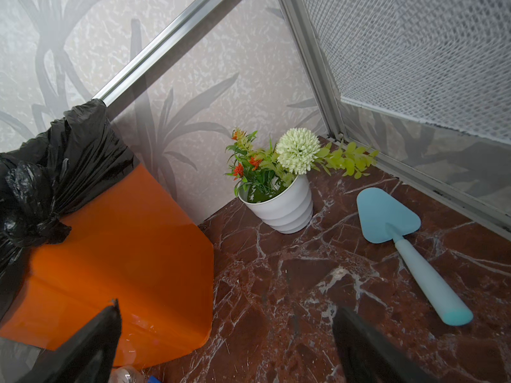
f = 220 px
After mirroring the image top-to-bottom, is the blue trowel on the right or left side? right
Scanning the photo from its left edge to its right, does the centre come before or after the blue trowel? before
